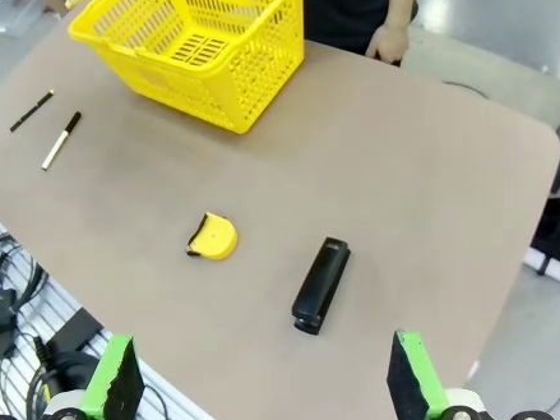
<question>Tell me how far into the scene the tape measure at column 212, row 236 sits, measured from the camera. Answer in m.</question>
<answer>0.624 m.</answer>
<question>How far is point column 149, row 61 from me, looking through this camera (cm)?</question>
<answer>59.6 cm.</answer>
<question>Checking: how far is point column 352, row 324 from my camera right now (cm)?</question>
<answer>55.3 cm.</answer>
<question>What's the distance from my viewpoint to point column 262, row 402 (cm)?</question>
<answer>53.0 cm.</answer>
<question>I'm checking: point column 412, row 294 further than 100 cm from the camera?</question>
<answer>No.</answer>
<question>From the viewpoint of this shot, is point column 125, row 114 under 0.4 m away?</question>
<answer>No.</answer>
